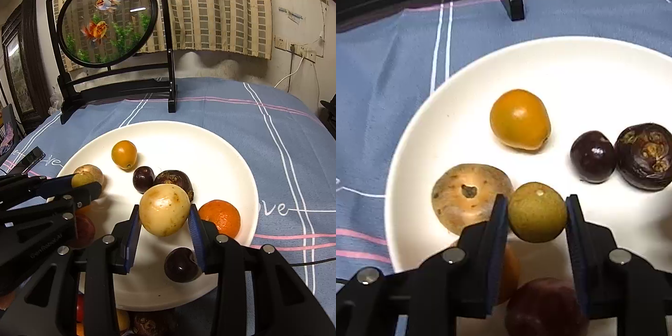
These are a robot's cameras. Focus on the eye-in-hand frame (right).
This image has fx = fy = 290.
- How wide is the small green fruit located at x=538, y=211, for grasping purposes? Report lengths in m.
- ~0.023 m.
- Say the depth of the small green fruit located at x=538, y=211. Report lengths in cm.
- ~10.6 cm.
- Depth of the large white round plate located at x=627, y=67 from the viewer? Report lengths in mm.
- ~227 mm.
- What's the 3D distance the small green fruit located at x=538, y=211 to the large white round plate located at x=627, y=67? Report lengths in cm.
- ~16.5 cm.
